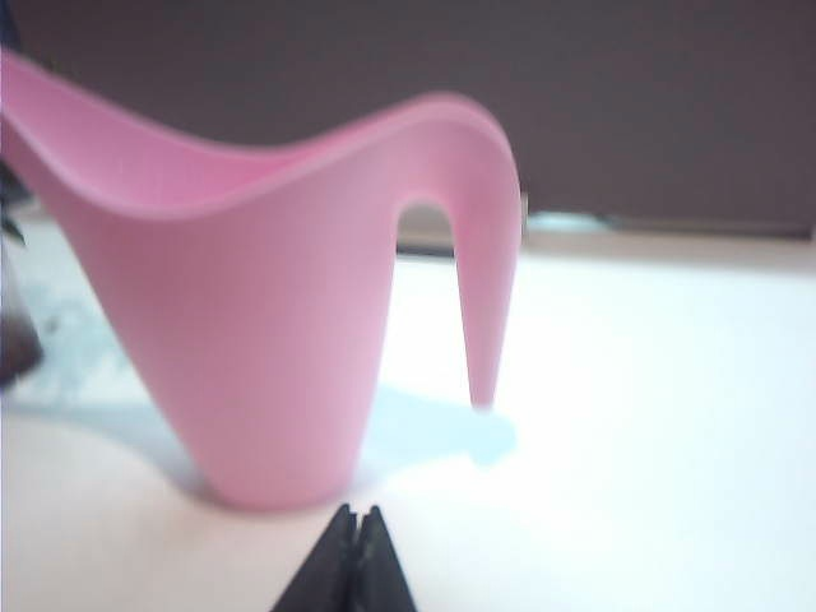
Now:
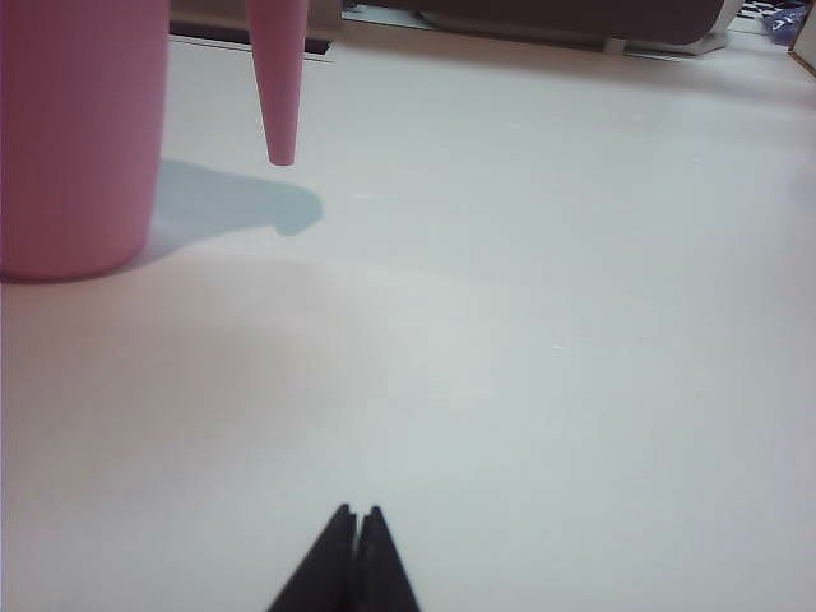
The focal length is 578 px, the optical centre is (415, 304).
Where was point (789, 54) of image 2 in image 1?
out of view
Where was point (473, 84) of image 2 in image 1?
[665, 287]
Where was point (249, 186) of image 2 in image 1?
[444, 412]
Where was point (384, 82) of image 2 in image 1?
[570, 289]
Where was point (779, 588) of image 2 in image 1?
out of view
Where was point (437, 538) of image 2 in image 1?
out of view
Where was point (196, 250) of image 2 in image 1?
[396, 487]
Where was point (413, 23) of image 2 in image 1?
[596, 229]
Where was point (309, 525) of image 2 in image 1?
out of view
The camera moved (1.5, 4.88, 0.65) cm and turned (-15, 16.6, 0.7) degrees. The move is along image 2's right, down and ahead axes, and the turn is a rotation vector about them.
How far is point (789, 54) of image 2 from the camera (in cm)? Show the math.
Same point in image 1: out of view, so can't triangulate
Estimated depth ~ 81.0 cm
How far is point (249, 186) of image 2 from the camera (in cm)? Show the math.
Same point in image 1: (444, 412)
Lens distortion: small
Without the rotation = (444, 412) rotated by (15, -16.6, -0.7) degrees = (274, 260)
Disparity in y = 260 - 186 = 74 px
Pixels from centre = 260 - 304 = -44 px
Depth = (focal length * move down - pixels from centre * move ahead) / disparity = (578 * 4.88 - (-44) * 0.65) / 74 = (2820.64 - (-28.6)) / 74 = 2849.24 / 74 = 38.5 cm
